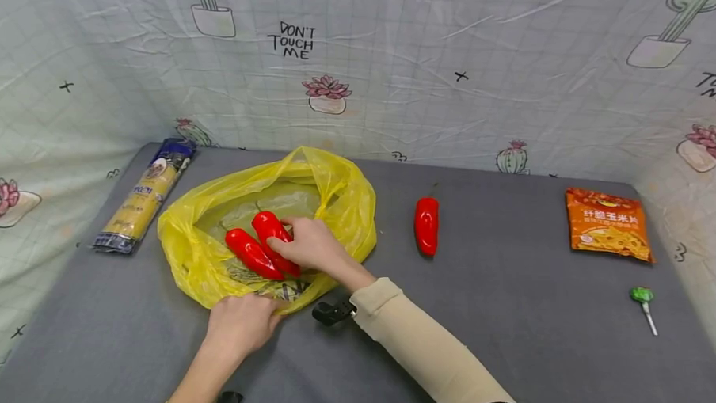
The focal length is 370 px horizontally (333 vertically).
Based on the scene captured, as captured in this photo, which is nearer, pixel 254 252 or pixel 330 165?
pixel 254 252

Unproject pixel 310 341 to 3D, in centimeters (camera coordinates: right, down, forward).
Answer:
(-6.9, 22.4, 52.5)

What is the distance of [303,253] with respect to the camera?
501 millimetres

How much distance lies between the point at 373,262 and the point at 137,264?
0.389 meters

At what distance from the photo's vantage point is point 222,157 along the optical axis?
769mm

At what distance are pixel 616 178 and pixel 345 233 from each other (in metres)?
0.561

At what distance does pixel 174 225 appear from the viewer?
527 mm

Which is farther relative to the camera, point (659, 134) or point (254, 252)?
point (659, 134)

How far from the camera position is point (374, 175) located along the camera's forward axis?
2.508 feet

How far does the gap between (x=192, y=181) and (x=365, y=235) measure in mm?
371

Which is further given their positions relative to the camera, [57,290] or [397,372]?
[57,290]

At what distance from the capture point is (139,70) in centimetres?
60.4

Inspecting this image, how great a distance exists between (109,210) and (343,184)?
1.505ft

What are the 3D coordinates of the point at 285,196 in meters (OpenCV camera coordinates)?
(-0.135, -0.009, 0.690)

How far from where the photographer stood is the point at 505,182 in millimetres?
777

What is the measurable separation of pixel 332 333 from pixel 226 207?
12.61 inches

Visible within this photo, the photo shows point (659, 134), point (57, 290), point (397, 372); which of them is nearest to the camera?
point (397, 372)

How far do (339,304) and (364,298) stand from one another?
4.9 centimetres

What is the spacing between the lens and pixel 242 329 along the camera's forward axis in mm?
428

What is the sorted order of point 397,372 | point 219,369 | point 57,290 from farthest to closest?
1. point 57,290
2. point 397,372
3. point 219,369

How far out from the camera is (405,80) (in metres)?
0.621

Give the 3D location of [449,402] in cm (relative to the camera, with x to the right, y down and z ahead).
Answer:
(9.7, 23.6, 39.0)

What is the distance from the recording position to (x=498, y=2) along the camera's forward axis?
51.8 cm
